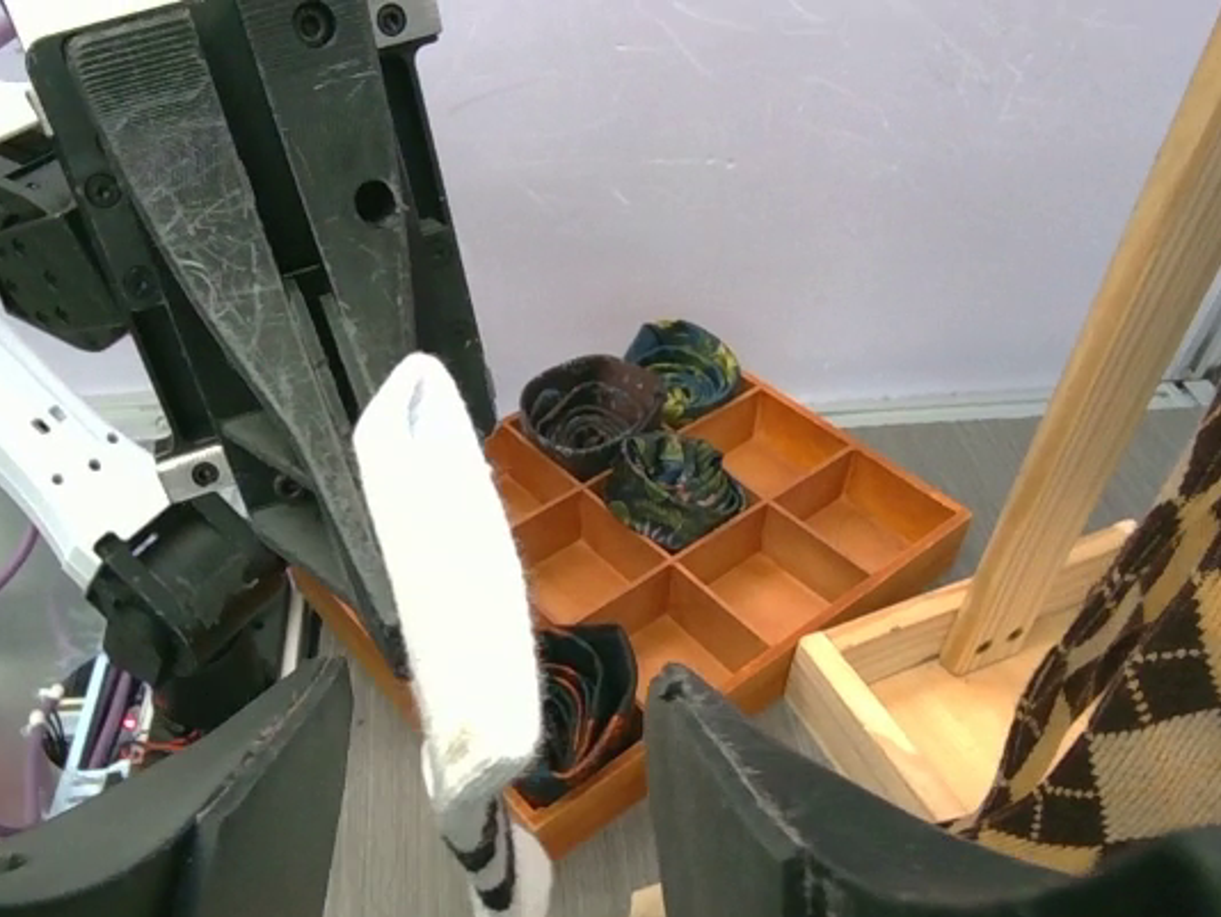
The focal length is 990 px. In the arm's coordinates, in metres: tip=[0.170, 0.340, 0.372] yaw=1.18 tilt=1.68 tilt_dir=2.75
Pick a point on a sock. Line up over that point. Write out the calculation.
Sock: at (437, 513)
Where the gripper would land: (489, 680)
Error right in the picture: about -0.007 m
Error up in the picture: about 0.006 m
Picture right, in the arm's axes = (cos(yaw), sin(yaw)) = (cos(1.18), sin(1.18)) = (0.381, 0.925)
Picture up, in the arm's axes = (-sin(yaw), cos(yaw)) = (-0.925, 0.381)
Move = error right * picture right + error up * picture up = -0.007 * (0.381, 0.925) + 0.006 * (-0.925, 0.381) = (-0.008, -0.004) m
Target = tip + move = (0.170, 0.340) + (-0.008, -0.004) = (0.162, 0.336) m
Length of the move = sqrt((-0.008)^2 + (-0.004)^2) = 0.009 m
Lined up before moving (within 0.02 m)? 0.009 < 0.02, so yes
